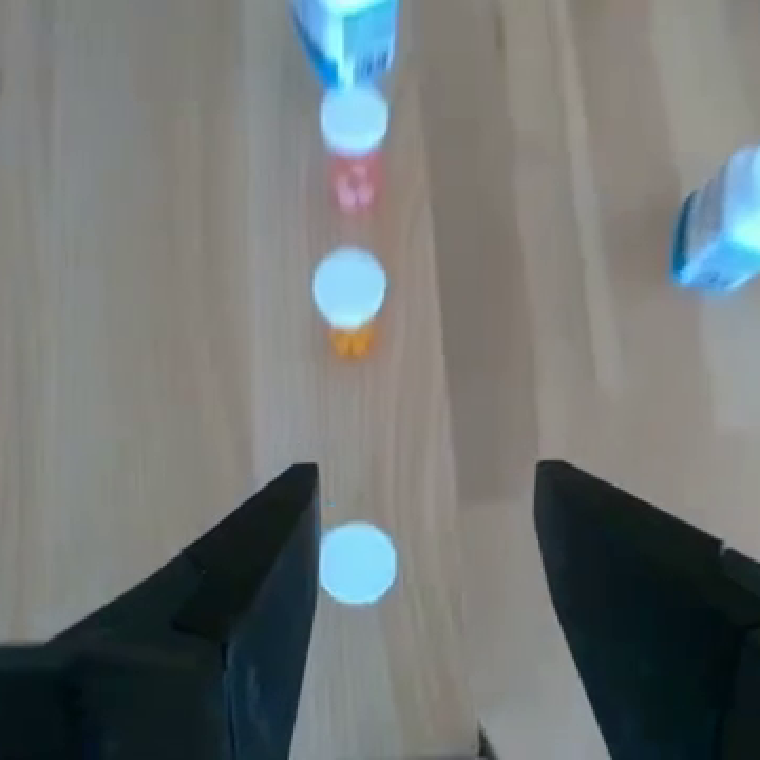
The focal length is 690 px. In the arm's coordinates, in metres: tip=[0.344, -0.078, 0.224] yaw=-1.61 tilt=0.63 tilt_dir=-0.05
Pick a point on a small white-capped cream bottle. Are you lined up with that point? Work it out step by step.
Small white-capped cream bottle: pixel (357, 560)
Spot straight below the gripper: (392, 532)
Gap right in the image ≈ -0.012 m
Gap up in the image ≈ -0.009 m
Image right, in the arm's axes = (cos(yaw), sin(yaw)) = (cos(-1.61), sin(-1.61)) = (-0.039, -0.999)
Image up, in the arm's axes = (-sin(yaw), cos(yaw)) = (0.999, -0.039)
Move = gap right * image right + gap up * image up = -0.012 * (-0.039, -0.999) + (-0.009) * (0.999, -0.039) = (-0.009, 0.012) m
Goal = tip + move = (0.344, -0.078) + (-0.009, 0.012) = (0.335, -0.066) m
Length of the move = sqrt((-0.009)^2 + 0.012^2) = 0.015 m
Lined up (within 0.02 m)? 0.015 < 0.02, so yes
